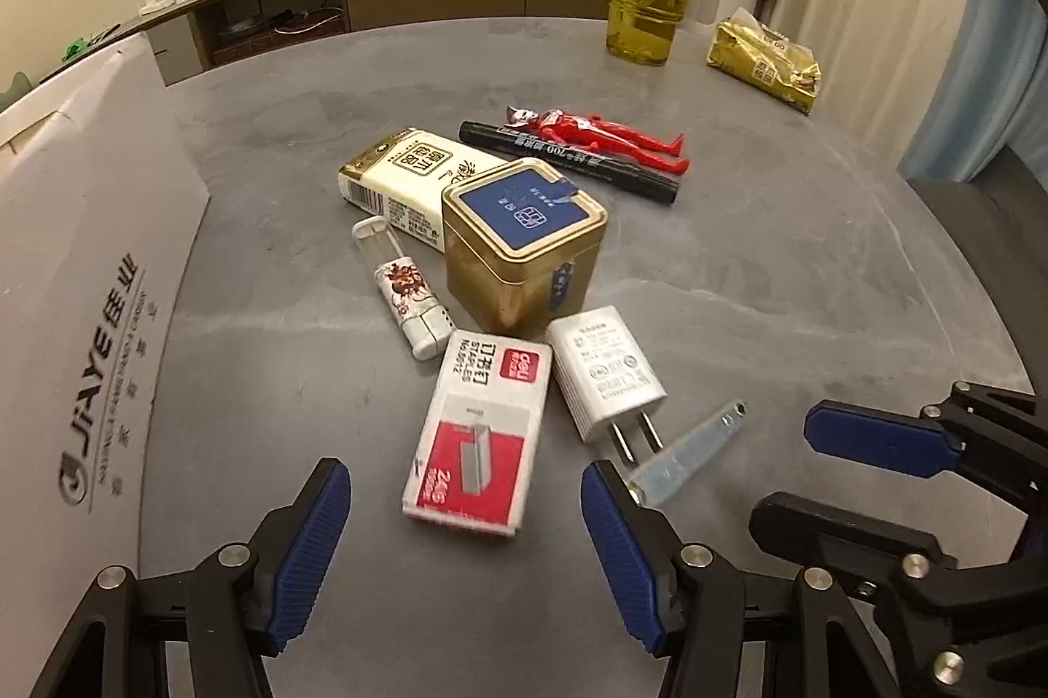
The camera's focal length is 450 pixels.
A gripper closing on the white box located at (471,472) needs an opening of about 3.7 cm.
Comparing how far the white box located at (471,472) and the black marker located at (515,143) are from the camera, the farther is the black marker.
